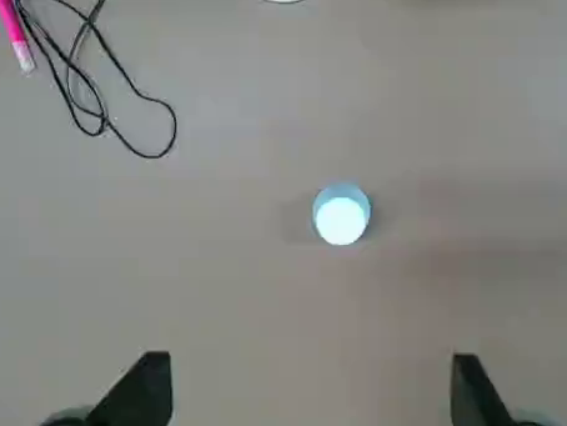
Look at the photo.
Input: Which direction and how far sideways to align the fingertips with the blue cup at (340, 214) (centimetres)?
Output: 0.1cm to the right
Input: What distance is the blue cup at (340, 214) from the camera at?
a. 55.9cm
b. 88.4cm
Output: a
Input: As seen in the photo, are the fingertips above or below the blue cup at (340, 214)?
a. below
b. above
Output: a
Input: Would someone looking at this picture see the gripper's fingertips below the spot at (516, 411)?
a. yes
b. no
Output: b
